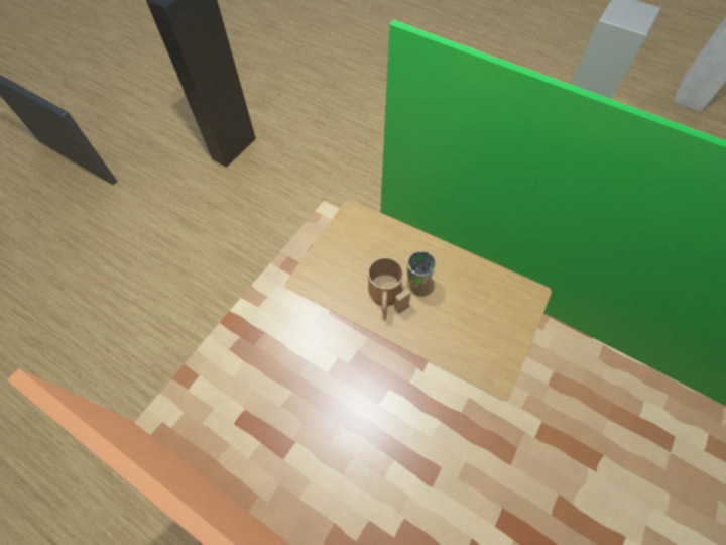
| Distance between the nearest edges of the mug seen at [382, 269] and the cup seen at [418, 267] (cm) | 1 cm |
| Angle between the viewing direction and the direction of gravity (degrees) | 30 degrees |
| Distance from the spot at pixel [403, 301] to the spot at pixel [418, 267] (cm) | 11 cm |
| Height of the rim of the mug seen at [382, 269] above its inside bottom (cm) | 7 cm |
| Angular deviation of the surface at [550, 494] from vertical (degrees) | 90 degrees |
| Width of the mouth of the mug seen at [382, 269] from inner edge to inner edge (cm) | 8 cm |
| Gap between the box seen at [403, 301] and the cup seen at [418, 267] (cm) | 3 cm |
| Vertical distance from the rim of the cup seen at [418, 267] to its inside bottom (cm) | 9 cm |
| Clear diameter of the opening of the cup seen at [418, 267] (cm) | 6 cm |
